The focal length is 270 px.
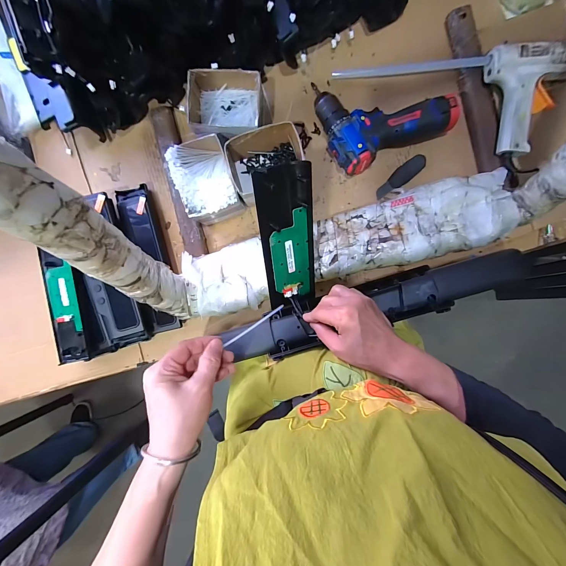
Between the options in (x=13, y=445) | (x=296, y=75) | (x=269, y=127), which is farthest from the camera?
(x=13, y=445)

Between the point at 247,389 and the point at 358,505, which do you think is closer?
the point at 358,505

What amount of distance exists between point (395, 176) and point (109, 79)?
1.630 feet

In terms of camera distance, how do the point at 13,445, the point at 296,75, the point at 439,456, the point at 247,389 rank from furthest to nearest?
the point at 13,445 → the point at 296,75 → the point at 247,389 → the point at 439,456

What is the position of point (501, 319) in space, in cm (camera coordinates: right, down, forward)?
(122.3, 20.2, 153.3)

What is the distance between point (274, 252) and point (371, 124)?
0.969 ft

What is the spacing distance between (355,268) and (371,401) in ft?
0.917

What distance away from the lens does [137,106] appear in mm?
490

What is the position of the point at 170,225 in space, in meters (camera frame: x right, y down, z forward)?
(-0.216, -0.111, 0.526)

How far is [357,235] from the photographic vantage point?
462 millimetres

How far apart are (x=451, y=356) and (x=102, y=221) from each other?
1.974 metres

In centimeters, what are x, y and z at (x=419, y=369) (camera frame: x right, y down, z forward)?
(14.8, 9.5, 29.8)

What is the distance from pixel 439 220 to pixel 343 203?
0.531 feet

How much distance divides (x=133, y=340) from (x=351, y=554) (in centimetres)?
48.8

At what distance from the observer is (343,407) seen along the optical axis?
221mm

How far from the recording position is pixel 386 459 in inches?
6.77

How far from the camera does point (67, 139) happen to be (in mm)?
518

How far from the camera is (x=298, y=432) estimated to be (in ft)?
0.657

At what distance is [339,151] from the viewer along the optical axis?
461 millimetres

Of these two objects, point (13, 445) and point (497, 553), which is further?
point (13, 445)

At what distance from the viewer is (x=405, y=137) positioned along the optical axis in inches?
18.30

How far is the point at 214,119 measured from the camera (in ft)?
1.522

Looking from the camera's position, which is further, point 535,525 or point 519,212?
point 519,212
